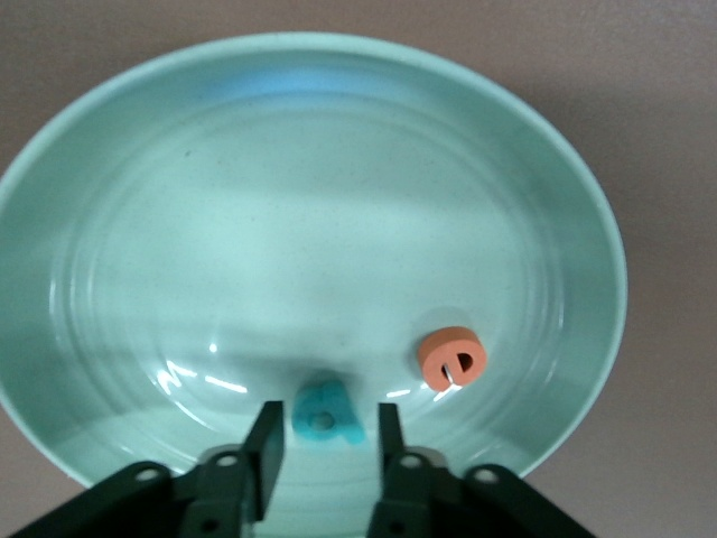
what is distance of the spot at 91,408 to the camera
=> 0.155 m
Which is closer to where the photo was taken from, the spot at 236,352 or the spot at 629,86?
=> the spot at 629,86
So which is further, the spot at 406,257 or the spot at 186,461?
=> the spot at 186,461
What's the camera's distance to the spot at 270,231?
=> 0.137 m
